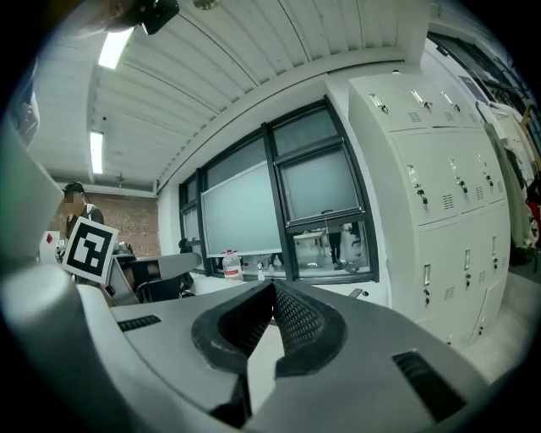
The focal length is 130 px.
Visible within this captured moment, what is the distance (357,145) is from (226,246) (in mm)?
2086

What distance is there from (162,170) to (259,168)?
8.482 feet

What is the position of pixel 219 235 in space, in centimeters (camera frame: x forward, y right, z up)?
(201.6, -88.8, -29.7)

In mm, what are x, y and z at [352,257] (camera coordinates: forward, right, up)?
(1188, 833, -420)

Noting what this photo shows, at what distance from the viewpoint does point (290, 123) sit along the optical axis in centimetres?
153.4

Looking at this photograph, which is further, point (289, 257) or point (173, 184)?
point (173, 184)

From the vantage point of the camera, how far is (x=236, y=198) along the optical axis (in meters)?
1.85

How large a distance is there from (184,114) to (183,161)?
94.2 centimetres

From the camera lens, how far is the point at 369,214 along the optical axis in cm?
98.4

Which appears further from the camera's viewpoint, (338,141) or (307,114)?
(307,114)

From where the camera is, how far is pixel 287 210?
1.44 meters

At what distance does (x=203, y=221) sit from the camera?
2.20 metres

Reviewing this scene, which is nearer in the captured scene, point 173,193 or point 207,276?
point 207,276

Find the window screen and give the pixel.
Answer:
(320, 185)

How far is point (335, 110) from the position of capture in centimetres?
111.7

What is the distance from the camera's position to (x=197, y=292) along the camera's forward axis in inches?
60.38

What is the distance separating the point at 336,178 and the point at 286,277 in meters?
1.29

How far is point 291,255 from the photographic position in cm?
137.8
